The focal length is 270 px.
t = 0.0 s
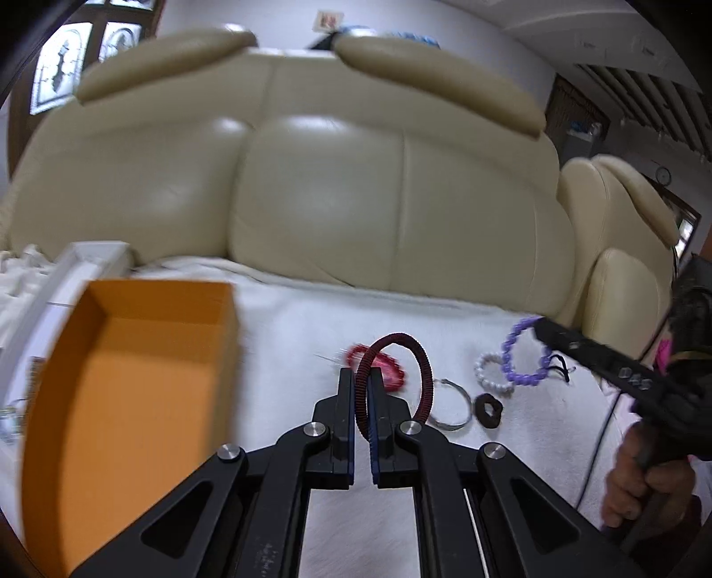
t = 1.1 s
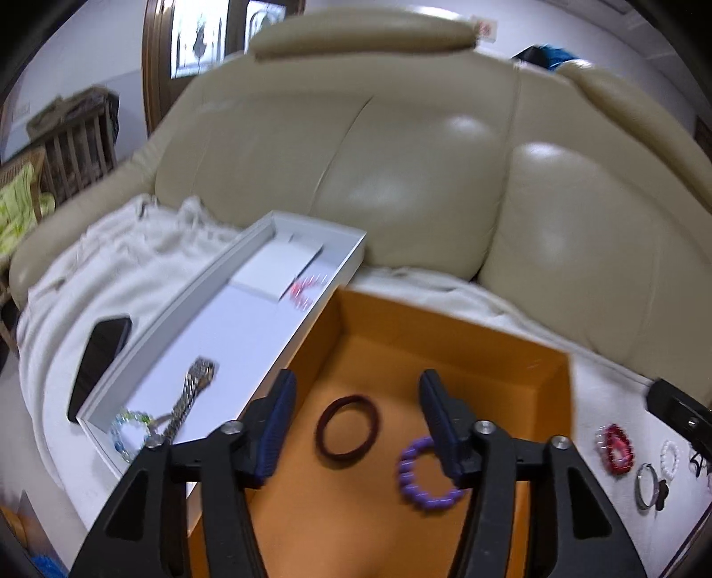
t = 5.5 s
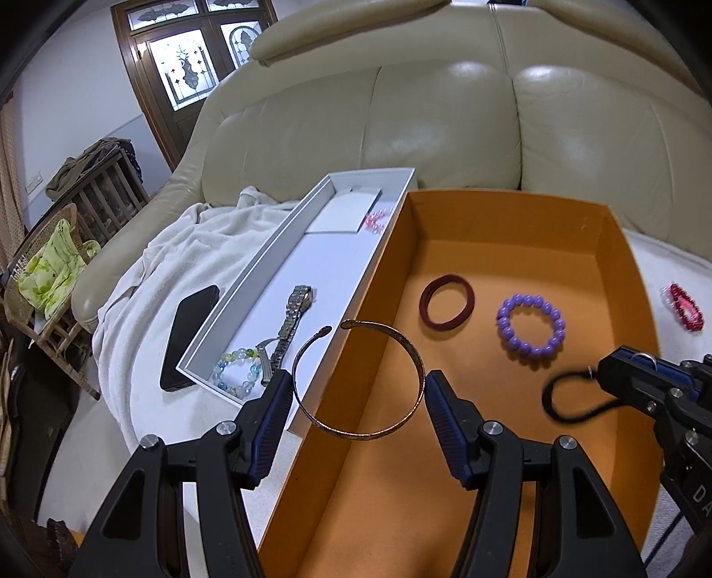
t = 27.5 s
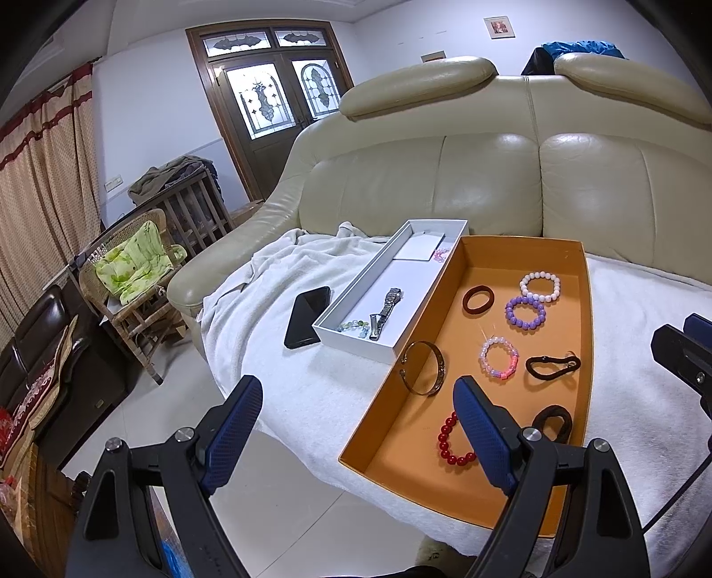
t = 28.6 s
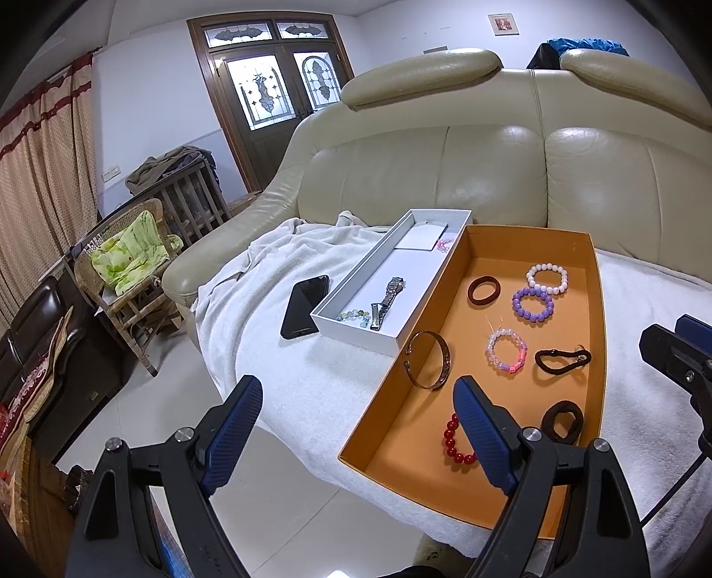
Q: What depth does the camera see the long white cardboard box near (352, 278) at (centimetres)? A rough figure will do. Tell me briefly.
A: Roughly 43 cm.
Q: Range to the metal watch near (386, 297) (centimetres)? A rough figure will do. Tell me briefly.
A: 40 cm, roughly.
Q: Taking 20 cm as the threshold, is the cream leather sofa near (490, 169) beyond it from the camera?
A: yes
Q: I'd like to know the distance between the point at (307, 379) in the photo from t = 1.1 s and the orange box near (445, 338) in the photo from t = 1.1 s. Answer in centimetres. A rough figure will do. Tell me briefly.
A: Roughly 11 cm.
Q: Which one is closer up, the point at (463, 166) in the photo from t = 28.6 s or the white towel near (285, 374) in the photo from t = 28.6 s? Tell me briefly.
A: That would be the white towel near (285, 374) in the photo from t = 28.6 s.
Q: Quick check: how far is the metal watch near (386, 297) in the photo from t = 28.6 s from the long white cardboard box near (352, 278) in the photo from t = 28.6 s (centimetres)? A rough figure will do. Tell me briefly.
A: Best guess: 6 cm.
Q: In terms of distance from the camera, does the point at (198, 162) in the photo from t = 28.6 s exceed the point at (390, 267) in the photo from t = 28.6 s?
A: yes
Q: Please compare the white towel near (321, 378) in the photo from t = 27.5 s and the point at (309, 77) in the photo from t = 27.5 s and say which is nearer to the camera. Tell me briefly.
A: The white towel near (321, 378) in the photo from t = 27.5 s is closest.
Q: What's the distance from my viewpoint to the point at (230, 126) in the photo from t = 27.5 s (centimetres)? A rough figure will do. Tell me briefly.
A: Roughly 218 cm.
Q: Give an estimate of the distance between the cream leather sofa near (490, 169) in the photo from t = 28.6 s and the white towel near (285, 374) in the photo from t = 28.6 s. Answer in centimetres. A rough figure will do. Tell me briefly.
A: Around 54 cm, point to point.
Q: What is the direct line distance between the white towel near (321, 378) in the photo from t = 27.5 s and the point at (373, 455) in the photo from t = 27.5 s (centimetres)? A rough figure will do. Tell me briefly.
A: Best guess: 14 cm.
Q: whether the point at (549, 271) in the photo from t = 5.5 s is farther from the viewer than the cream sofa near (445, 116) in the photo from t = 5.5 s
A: no
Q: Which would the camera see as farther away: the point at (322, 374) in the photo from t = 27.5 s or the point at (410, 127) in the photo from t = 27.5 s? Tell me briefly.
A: The point at (410, 127) in the photo from t = 27.5 s lies farther out.
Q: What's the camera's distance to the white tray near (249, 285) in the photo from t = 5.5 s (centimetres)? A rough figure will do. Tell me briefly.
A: Around 28 cm.
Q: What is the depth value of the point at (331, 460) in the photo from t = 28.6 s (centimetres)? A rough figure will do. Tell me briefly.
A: I'd estimate 27 cm.
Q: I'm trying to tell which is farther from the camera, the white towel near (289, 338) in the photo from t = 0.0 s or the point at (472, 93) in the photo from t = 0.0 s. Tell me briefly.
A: The point at (472, 93) in the photo from t = 0.0 s is the farther one.
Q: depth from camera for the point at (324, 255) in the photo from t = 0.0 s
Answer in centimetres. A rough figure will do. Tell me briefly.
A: It's roughly 36 cm from the lens.
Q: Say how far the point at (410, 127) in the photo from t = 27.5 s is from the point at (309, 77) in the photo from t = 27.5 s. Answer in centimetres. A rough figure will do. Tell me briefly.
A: Estimated: 334 cm.
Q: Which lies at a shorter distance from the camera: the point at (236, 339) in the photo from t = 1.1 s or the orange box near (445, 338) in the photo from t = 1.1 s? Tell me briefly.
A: That's the orange box near (445, 338) in the photo from t = 1.1 s.
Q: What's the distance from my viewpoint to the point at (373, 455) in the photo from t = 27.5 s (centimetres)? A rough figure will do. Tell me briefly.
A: It's 26 cm away.
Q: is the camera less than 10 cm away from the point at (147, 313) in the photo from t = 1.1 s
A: no
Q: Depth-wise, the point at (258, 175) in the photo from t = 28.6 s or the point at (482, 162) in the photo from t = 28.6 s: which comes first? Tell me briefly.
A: The point at (482, 162) in the photo from t = 28.6 s, I think.
